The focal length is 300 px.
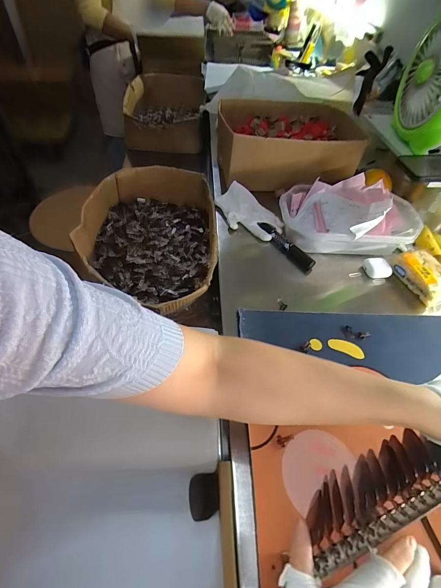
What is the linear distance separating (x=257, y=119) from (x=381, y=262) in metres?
0.530

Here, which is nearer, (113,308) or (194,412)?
(113,308)

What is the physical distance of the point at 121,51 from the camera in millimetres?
1467

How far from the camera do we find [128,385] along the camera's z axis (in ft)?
0.743

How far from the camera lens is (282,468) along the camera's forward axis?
358mm

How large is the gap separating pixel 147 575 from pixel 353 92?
51.69 inches

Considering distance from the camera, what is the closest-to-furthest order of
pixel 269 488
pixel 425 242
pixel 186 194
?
pixel 269 488, pixel 425 242, pixel 186 194

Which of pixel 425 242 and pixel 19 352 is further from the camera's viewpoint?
pixel 425 242

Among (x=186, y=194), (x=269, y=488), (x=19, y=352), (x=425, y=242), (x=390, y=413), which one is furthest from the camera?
(x=186, y=194)

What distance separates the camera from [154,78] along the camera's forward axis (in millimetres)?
1390

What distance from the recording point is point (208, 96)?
1278 mm

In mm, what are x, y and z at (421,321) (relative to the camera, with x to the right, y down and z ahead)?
(344, 47, 521)

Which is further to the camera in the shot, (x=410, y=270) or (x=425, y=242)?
(x=425, y=242)

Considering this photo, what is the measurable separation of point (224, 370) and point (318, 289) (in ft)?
1.458

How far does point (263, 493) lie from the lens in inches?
13.52

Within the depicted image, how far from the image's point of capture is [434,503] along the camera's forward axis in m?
0.295

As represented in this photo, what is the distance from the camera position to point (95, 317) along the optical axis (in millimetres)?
204

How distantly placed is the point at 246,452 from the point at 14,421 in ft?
0.886

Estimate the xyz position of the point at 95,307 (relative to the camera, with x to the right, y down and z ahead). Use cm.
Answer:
(-8.6, 0.9, 21.0)

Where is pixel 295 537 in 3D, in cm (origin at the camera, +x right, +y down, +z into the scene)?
(6.4, 20.8, 25.9)

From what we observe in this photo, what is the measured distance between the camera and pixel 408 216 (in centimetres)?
63.8

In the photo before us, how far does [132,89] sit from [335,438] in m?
1.467

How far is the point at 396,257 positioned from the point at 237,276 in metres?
0.320
